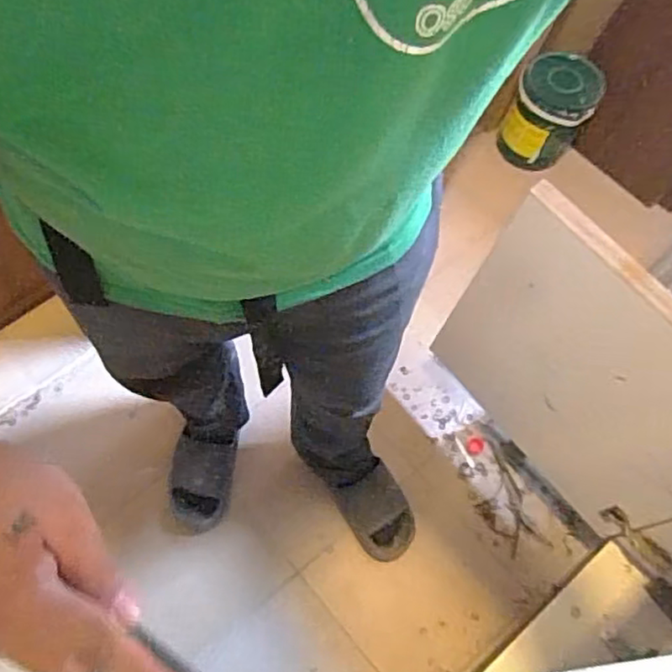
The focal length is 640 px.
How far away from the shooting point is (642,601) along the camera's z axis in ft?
3.478

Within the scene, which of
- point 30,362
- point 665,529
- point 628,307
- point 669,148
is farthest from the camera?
point 669,148

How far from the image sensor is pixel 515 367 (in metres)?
1.064

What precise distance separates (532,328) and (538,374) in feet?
0.289

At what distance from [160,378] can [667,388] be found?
25.16 inches

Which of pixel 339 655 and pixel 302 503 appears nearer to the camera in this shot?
pixel 339 655

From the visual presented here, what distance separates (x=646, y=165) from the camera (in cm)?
160.0

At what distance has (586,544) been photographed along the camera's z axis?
1232mm

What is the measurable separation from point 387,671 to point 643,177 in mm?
1238

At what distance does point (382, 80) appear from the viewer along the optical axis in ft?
0.777

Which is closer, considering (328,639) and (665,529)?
(665,529)

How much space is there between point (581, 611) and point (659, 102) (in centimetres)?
114.0

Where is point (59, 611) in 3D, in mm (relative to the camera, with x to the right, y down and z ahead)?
(-115, 115, 246)

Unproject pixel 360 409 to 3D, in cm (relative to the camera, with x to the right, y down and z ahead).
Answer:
(3.1, 10.7, 91.5)

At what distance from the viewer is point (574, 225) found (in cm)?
83.1

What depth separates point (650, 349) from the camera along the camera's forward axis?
834 mm

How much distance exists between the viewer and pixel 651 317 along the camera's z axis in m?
0.810

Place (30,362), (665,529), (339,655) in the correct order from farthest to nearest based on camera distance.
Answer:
(30,362), (339,655), (665,529)

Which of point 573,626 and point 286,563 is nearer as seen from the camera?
point 573,626

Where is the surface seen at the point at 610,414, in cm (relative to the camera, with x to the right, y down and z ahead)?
(38.0, 11.4, 95.4)

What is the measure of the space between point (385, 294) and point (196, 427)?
0.661 meters

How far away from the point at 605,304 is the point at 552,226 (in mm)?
119

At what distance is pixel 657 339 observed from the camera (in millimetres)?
819
